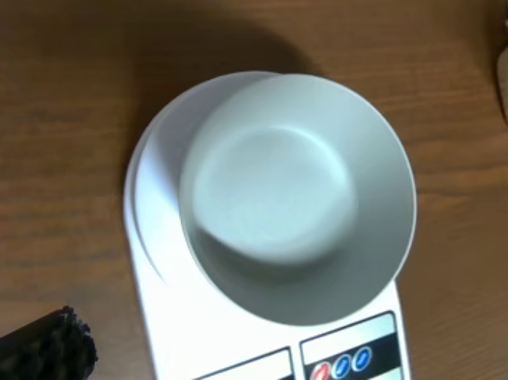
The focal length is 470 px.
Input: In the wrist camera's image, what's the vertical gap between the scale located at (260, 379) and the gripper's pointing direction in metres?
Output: down: 0.14 metres
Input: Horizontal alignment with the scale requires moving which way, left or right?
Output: left
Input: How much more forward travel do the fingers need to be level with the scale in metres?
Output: 0.11 metres
